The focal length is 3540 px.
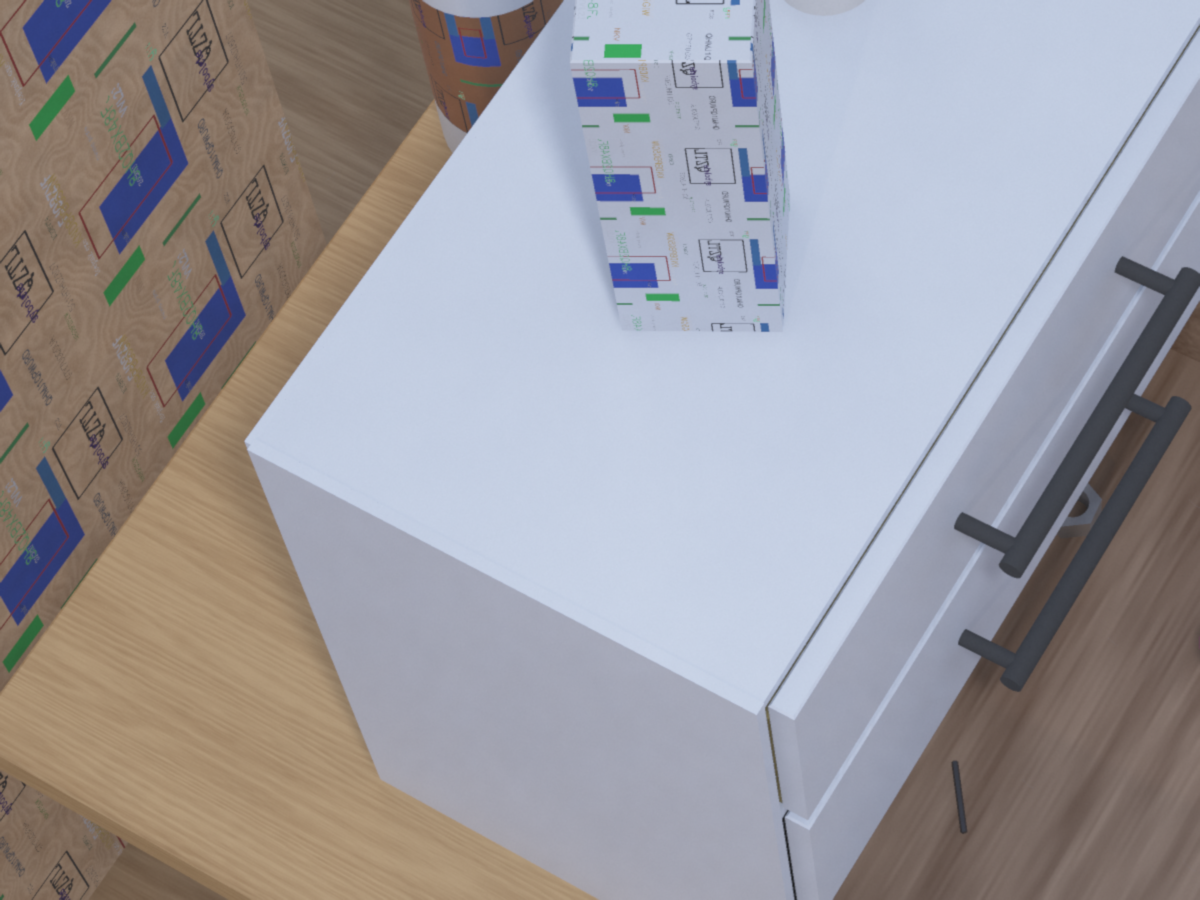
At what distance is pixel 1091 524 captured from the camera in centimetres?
177.6

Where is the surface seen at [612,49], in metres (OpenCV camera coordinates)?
(0.005, -0.147, 1.300)

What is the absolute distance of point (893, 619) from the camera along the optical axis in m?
1.459

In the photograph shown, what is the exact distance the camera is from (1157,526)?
1.782 m

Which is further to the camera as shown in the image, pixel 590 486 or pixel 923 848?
pixel 923 848

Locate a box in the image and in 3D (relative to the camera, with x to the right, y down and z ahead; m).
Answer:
(686, 159), at (0.033, -0.111, 1.352)

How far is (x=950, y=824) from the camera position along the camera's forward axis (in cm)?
171.8

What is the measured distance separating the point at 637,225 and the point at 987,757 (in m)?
0.448

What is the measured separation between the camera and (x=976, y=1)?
1.532 m

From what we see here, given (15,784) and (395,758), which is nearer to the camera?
(395,758)

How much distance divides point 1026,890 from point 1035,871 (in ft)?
0.035

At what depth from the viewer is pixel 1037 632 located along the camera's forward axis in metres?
1.574

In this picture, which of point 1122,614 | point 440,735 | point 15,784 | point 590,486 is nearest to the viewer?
point 590,486

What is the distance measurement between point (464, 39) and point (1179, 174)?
16.64 inches

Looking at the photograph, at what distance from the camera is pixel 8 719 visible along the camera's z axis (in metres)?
1.808

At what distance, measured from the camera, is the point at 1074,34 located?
1519 millimetres

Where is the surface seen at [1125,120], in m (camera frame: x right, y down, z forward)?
(0.222, -0.139, 1.496)

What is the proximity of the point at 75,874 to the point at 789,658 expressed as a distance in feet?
4.644
